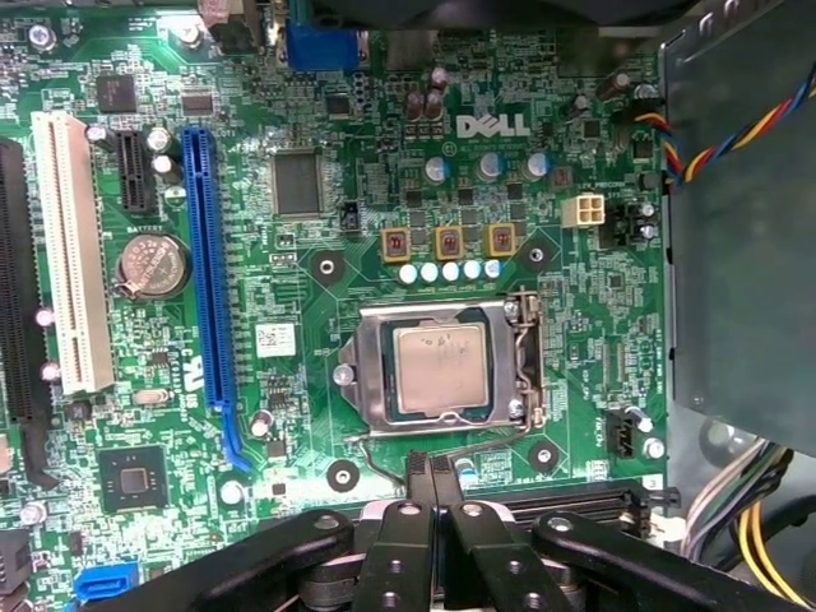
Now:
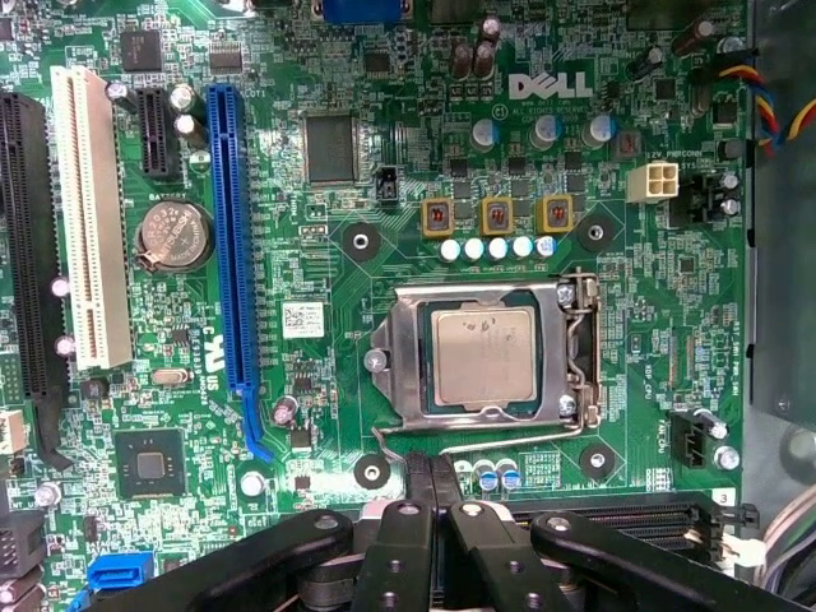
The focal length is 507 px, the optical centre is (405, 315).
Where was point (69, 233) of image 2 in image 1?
[53, 267]
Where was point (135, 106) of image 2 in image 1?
[113, 146]
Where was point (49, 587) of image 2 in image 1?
[35, 602]
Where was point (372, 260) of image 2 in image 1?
[338, 284]
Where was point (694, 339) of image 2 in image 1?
[623, 346]
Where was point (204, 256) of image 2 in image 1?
[182, 284]
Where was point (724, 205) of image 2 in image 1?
[643, 231]
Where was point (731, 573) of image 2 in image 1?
[660, 548]
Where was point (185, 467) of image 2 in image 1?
[167, 480]
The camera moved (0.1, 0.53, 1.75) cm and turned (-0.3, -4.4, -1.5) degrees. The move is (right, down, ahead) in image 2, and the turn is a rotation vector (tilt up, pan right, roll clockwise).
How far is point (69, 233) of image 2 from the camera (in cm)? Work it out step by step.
Match in image 1: (53, 267)
Lens distortion: small
Corrected for the turn = (53, 267) rotated by (0.3, 4.4, 1.5) degrees = (109, 258)
Parallax in x = 109 - 69 = 40 px
Pixels from centre = 109 - 405 = -296 px
Depth = (focal length * move right - pixels from centre * move ahead) / parallax = (507 * 0.1 - (-296) * 1.75) / 40 = (50.7 - (-518)) / 40 = 568.7 / 40 = 14.2 cm
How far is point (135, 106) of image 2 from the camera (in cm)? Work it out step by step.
Match in image 1: (113, 146)
Lens distortion: small
Corrected for the turn = (113, 146) rotated by (0.3, 4.4, 1.5) degrees = (167, 143)
Parallax in y = 143 - 106 = 37 px
Pixels from centre = 143 - 315 = -172 px
Depth = (focal length * move down - pixels from centre * move ahead) / parallax = (507 * 0.53 - (-172) * 1.75) / 37 = (268.71 - (-301)) / 37 = 569.71 / 37 = 15.4 cm
